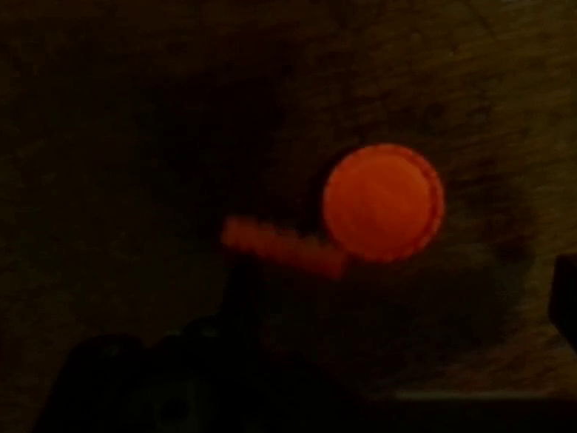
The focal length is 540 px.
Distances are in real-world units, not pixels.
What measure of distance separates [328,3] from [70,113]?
0.065m

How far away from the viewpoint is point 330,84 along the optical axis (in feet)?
0.431

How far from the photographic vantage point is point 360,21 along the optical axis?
12.5cm

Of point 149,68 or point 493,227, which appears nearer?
point 149,68

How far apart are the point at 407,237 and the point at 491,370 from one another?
0.074 metres

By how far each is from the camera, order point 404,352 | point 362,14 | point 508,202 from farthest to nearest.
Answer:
point 404,352 > point 508,202 > point 362,14

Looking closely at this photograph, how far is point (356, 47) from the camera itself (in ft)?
0.418

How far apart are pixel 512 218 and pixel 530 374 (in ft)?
0.228

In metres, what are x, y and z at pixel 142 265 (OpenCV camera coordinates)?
(-0.040, 0.014, 0.153)

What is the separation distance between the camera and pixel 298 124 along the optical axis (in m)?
0.136

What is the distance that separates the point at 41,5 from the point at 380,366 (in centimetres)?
14.3

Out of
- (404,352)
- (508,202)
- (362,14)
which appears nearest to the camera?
(362,14)

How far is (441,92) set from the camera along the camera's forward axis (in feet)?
0.445

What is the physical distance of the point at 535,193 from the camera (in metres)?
0.154

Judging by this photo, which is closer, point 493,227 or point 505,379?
point 493,227

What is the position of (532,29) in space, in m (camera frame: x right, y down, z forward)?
(0.060, -0.046, 0.130)

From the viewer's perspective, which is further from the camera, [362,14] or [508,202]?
[508,202]

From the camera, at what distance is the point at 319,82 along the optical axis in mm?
131

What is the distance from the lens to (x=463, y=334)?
17.9cm

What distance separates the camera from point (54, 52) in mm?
122

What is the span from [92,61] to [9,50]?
0.017 metres

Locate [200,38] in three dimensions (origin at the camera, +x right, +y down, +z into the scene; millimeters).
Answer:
(-20, -40, 123)

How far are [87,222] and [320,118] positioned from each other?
0.219ft
